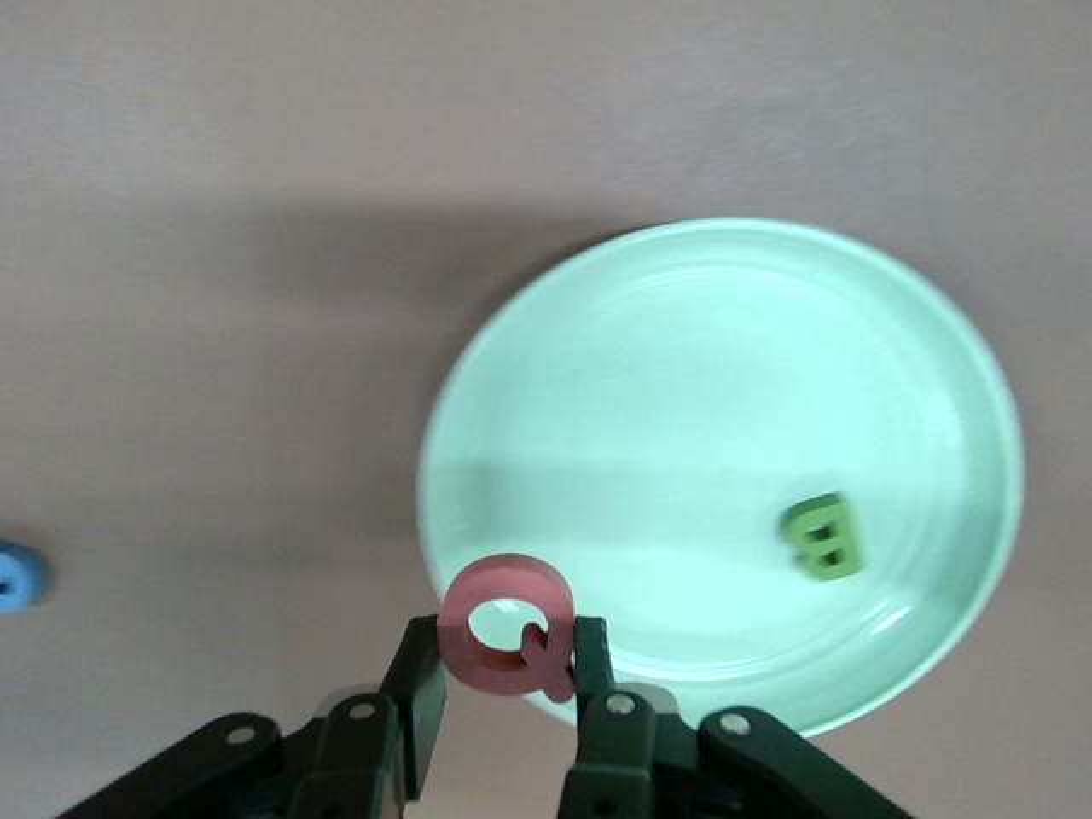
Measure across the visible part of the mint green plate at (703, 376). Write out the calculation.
True span ≈ 19.5 cm
Edge pixels: (482, 331), (990, 592)
Span in the image = √((990 - 482)² + (592 - 331)²) = 571 px
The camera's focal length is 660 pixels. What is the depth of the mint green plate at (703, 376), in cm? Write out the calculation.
Distance = focal length · true span / span in the image = 660 · 19.5 / 571 = 22.5 cm
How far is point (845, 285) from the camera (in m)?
0.213
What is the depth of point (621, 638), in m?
0.261
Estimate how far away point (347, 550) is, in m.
0.267
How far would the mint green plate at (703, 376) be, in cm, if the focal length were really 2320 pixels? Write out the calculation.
Distance = focal length · true span / span in the image = 2320 · 19.5 / 571 = 79.2 cm
